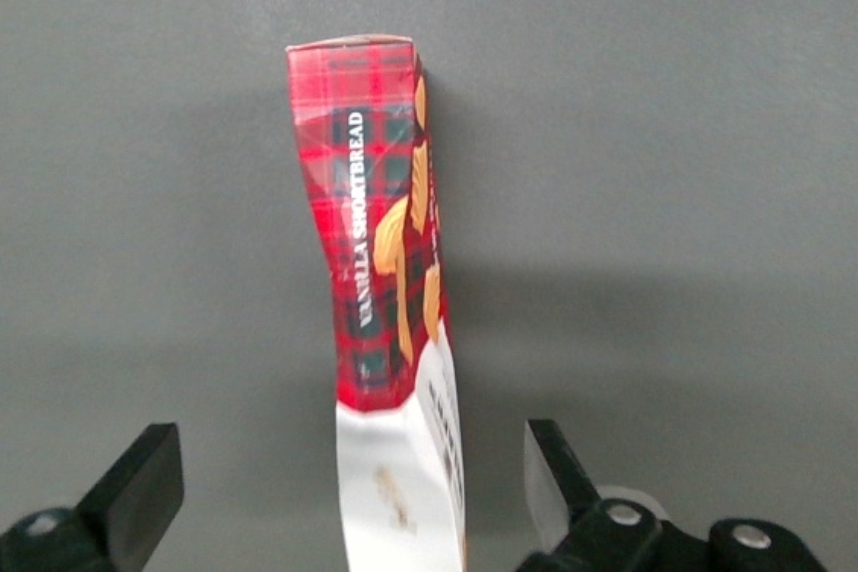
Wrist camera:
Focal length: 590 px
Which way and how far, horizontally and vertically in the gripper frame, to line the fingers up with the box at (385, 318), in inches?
You'd move 0.4 inches right and 0.8 inches up.
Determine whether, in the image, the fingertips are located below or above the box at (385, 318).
In the image, the fingertips are below the box at (385, 318).
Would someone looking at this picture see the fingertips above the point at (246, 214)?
No.
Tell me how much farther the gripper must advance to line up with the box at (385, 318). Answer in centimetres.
I'd say 3.3 centimetres.
